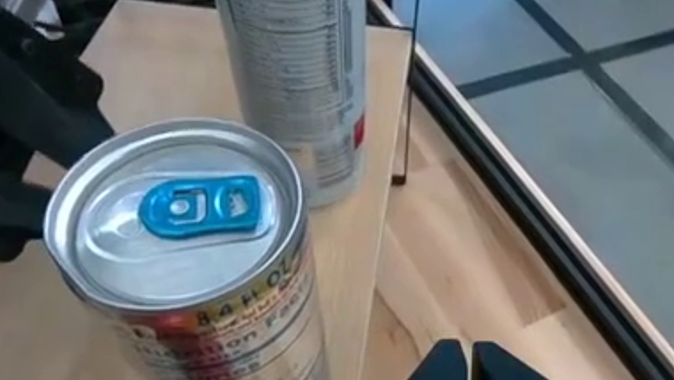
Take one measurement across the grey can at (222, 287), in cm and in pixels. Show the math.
Physical size ≈ 4.7 cm
Edge pixels: (136, 363), (305, 214)
Apparent size = √((305 - 136)² + (363 - 214)²) = 225 px
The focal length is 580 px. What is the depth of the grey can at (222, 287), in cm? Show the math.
Distance from the camera = focal length × physical size / apparent size = 580 × 4.7 / 225 = 12.1 cm
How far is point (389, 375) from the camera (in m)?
0.403
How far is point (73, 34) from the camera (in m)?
0.555
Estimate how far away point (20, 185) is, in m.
0.165
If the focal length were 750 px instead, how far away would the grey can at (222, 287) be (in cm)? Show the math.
Distance from the camera = focal length × physical size / apparent size = 750 × 4.7 / 225 = 15.7 cm
